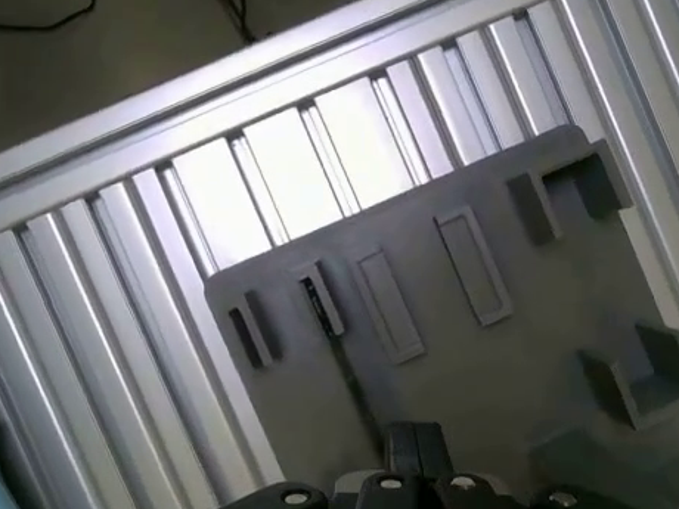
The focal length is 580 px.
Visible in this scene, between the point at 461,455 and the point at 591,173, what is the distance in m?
0.15

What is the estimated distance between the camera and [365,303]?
289mm

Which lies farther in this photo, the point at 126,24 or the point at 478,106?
the point at 126,24

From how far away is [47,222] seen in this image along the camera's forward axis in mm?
302

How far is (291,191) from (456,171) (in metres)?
0.08

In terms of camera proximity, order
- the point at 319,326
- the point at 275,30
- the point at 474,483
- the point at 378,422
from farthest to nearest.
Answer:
1. the point at 275,30
2. the point at 378,422
3. the point at 319,326
4. the point at 474,483

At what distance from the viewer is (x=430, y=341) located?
28.8cm

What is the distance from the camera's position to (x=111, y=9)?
1148mm

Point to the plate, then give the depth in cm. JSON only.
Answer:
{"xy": [489, 387], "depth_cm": 28.7}

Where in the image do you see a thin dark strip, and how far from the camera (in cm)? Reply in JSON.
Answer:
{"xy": [353, 382], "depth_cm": 28.9}

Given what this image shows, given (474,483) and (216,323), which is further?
(216,323)

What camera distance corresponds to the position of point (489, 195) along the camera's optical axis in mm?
288

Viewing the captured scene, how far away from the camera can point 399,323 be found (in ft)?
0.92

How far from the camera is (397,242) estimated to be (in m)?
0.29

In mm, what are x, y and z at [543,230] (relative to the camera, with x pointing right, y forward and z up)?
(94, 261, 11)

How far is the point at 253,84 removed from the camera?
305mm

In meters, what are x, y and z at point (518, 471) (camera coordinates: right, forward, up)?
(0.091, 0.287, -0.110)

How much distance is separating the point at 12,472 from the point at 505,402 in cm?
25.4
